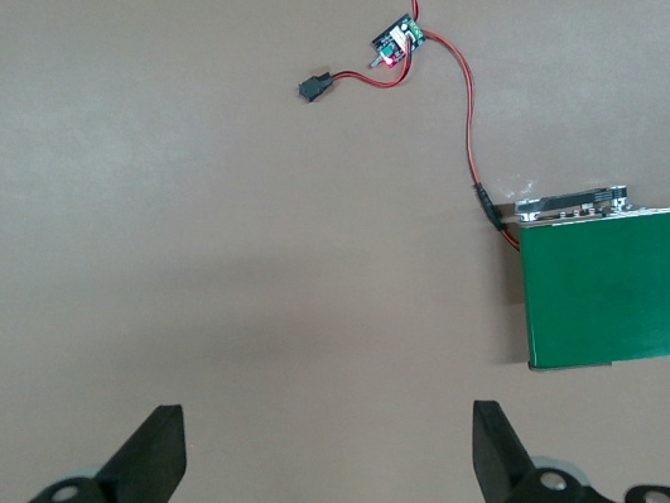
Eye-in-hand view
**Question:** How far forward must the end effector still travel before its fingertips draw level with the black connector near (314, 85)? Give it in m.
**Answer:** 0.390 m

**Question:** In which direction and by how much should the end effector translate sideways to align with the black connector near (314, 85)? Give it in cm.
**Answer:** left: 4.3 cm

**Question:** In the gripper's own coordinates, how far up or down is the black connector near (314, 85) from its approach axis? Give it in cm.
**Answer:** up: 18.7 cm

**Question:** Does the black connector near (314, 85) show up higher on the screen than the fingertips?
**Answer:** yes

